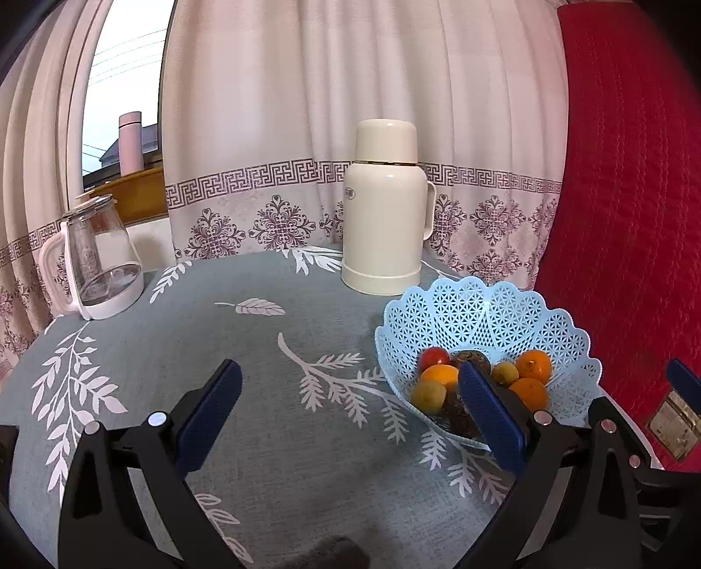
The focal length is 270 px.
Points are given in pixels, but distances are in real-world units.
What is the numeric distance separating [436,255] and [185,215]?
574 mm

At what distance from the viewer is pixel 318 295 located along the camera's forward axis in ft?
1.247

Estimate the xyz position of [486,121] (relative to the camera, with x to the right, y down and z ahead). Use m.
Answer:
(0.378, -0.453, 0.567)

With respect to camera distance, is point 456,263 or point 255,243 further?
point 456,263

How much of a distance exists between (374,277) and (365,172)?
0.146m

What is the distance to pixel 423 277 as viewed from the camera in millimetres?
427

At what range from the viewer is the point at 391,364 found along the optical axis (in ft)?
0.699

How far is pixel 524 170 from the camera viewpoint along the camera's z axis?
66.5 cm

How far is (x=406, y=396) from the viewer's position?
0.181m

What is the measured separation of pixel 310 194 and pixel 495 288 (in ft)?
1.331

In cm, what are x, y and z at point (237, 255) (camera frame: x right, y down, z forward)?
(-22.2, -6.2, 50.5)

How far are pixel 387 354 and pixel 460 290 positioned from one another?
0.434 ft

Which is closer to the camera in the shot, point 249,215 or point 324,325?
point 324,325

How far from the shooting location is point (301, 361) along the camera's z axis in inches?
10.19

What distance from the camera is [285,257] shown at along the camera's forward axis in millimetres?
488

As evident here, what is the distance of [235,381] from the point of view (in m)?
0.091

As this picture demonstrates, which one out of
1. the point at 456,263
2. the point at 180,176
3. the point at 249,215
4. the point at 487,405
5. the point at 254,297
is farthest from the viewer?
the point at 456,263
